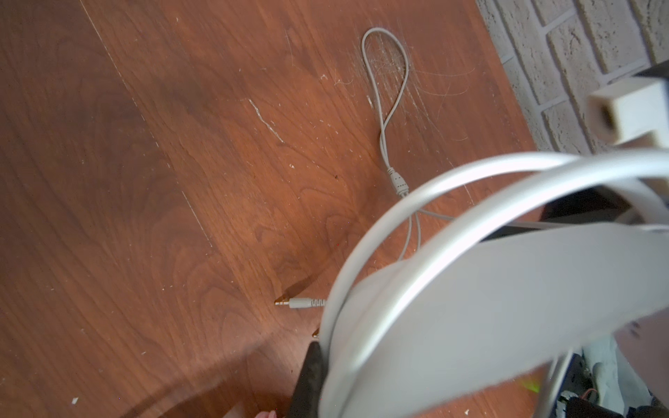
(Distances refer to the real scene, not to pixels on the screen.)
### Measure the straight-line distance from the spot at (557, 32) to the spot at (144, 35). A rough figure will do.
63 cm

### So which is further, the spot at (361, 128) or the spot at (557, 32)?
the spot at (557, 32)

### How far does the camera sit from the spot at (95, 88)? A rough figure will do.
19 cm

### Give me the depth of the spot at (161, 22). A rough figure will do.
22 cm

### How far is the spot at (173, 267) from where the picture was taken? A rough figure will do.
20 cm

### Work out how far the spot at (144, 35) is from the camera's viewpoint. A rough figure will do.
21 cm

### Say the depth of the spot at (544, 32). A rough figure will do.
43 cm

### Compute the norm of the vector from the spot at (544, 32) to the spot at (95, 88). A rough figure will do.
67 cm

